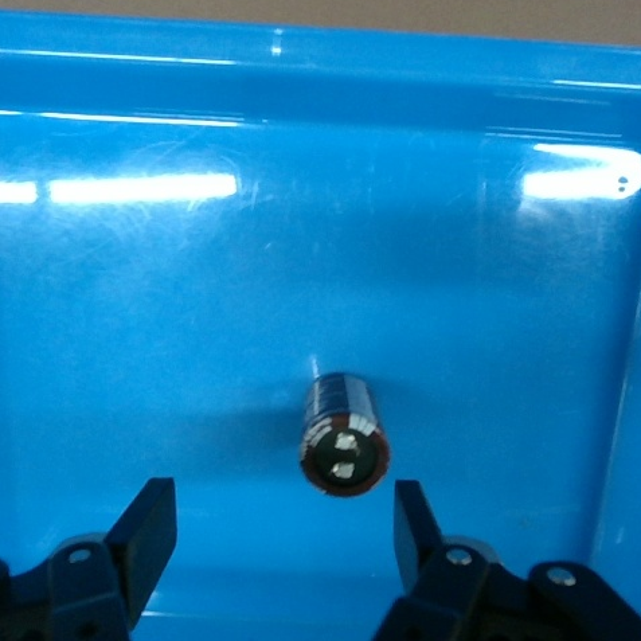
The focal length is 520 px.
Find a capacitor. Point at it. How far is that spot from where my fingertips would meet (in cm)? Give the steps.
Where the fingertips would meet: at (283, 521), depth ≈ 16.4 cm
Capacitor: at (346, 446), depth ≈ 17.2 cm
Ahead = object depth − fingertip depth = 17.2 − 16.4 = 0.8 cm
Right of the fingertips ≈ 2.0 cm
Down from the fingertips ≈ -2.2 cm
Straight-line distance = √(ahead² + right² + down²) = √(0.8² + 2.0² + (-2.2)²) = 3.1 cm
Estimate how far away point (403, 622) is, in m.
0.085
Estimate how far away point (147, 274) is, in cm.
20.6
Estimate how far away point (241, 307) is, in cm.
20.9
